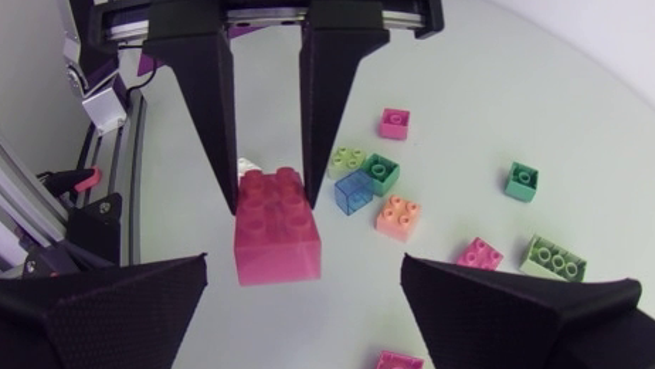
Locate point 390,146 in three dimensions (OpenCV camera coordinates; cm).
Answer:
(7.2, -4.3, 36.3)

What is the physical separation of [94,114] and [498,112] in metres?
0.58

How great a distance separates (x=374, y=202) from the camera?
12.42 inches

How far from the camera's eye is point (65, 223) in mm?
211

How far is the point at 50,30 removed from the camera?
110.1cm

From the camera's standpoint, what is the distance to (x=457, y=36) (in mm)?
551

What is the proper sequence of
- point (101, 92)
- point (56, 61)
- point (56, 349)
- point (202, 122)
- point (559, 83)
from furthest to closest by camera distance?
point (56, 61) > point (559, 83) > point (101, 92) > point (202, 122) > point (56, 349)

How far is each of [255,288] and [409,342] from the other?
0.14 meters

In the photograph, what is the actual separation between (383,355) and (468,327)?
0.529 feet

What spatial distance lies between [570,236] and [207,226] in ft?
1.23

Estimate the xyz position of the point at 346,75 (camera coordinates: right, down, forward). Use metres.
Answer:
(0.008, -0.042, 0.119)

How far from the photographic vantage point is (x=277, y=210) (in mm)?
133

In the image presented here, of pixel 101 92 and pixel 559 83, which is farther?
pixel 559 83

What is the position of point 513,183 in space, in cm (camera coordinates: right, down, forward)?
(18.6, 0.0, 28.4)

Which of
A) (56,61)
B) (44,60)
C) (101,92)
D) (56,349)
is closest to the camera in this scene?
(56,349)

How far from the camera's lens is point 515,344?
0.159 feet

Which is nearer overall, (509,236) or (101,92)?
(509,236)

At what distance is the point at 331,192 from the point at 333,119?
0.20m

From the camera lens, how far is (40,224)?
18.5 centimetres

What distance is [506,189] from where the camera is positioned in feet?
0.96

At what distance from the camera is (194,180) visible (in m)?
0.36

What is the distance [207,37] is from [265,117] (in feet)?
1.08
